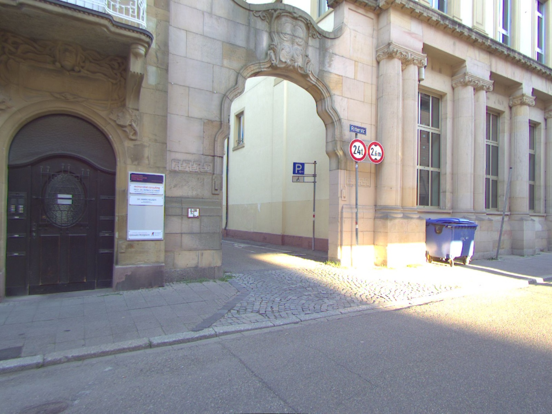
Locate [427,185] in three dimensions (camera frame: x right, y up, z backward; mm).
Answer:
(5138, 703, -11578)

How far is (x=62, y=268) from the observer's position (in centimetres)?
591

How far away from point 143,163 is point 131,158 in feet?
0.71

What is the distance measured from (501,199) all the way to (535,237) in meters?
5.02

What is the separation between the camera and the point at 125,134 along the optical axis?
6.05 meters

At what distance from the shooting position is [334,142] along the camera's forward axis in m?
9.15

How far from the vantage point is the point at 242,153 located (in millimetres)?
17414

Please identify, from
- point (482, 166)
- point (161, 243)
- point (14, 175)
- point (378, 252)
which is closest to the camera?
point (14, 175)

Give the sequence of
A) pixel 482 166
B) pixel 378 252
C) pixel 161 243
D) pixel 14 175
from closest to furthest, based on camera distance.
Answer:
pixel 14 175, pixel 161 243, pixel 378 252, pixel 482 166

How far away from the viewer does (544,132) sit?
15.0 meters

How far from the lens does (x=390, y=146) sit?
31.0 ft

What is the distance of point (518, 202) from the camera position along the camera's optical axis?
1329cm

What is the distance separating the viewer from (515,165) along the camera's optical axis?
13.3 meters

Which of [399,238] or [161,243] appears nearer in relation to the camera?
[161,243]

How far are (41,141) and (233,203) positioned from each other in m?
9.44

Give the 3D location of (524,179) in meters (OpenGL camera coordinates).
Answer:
(10.87, 1.14, -14.96)

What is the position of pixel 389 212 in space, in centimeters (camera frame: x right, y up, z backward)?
(313, -14, -940)

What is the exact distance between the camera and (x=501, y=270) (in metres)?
9.29

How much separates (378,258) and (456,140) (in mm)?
5227

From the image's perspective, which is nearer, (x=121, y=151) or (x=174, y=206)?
(x=121, y=151)

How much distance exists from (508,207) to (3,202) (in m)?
15.8

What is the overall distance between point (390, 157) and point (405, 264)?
9.49 feet

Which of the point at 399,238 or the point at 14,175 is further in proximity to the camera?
the point at 399,238
